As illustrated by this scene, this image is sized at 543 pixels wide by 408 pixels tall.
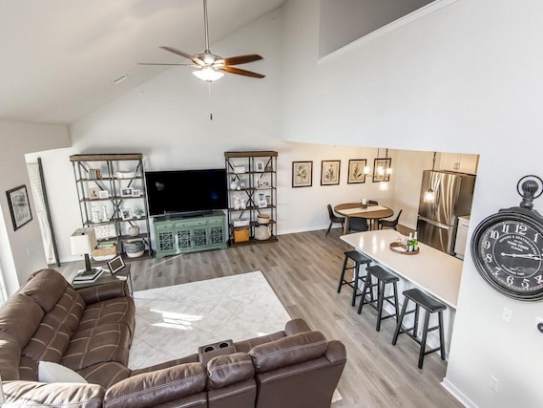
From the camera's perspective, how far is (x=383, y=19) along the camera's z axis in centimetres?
543

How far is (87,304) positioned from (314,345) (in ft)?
10.6

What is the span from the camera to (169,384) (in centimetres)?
214

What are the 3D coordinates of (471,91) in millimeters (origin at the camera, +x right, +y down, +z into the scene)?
(1743, -978, 2584)

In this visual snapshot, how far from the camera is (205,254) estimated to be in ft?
23.0

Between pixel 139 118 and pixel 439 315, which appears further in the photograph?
pixel 139 118

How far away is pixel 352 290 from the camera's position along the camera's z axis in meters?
5.28

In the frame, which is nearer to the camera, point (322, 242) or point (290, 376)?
point (290, 376)

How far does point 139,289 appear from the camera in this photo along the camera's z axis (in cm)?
550

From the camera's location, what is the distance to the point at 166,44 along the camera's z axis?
4.61m

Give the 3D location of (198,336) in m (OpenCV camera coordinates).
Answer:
(-1.00, 1.82, 4.24)

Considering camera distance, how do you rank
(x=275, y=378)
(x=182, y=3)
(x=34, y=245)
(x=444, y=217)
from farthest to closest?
(x=444, y=217), (x=34, y=245), (x=182, y=3), (x=275, y=378)

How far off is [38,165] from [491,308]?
25.0ft

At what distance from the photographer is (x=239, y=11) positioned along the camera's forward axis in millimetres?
5489

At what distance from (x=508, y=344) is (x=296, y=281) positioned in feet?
11.5

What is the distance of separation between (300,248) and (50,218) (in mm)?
5335

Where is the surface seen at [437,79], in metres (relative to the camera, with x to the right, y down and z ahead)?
(1.63, -1.21, 2.92)

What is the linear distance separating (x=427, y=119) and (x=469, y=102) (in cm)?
48

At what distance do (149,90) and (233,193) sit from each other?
2.89 meters

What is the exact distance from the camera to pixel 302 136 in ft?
20.8

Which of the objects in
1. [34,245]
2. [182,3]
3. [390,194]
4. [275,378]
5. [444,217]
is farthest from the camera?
[390,194]

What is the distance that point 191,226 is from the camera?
6.95m
